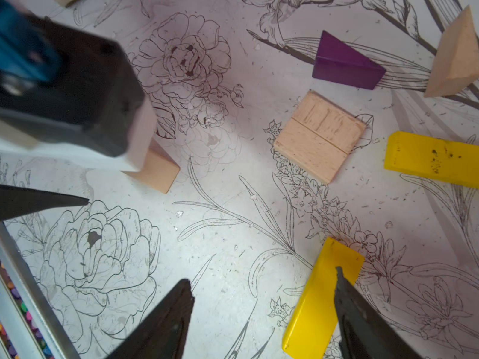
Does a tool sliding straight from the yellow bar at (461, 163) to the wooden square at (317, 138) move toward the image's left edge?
yes

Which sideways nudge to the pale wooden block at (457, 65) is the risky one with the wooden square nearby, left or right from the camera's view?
left

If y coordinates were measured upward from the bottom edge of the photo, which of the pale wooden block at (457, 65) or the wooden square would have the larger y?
the pale wooden block

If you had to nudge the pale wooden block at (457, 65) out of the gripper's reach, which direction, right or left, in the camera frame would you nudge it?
right

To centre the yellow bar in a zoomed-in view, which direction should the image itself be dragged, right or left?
left

